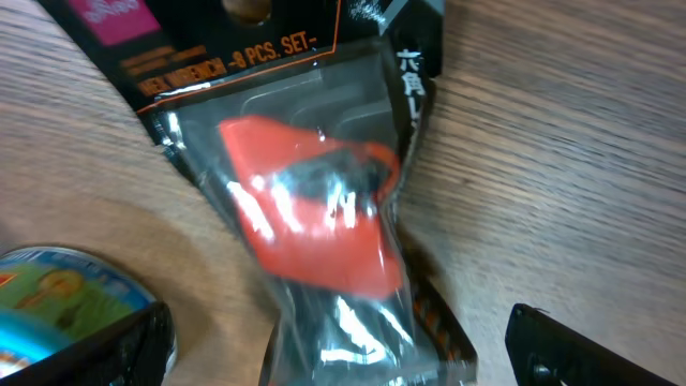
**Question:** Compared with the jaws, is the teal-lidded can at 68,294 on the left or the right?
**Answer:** left

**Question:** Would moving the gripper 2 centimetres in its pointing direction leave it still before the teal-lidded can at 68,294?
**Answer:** no

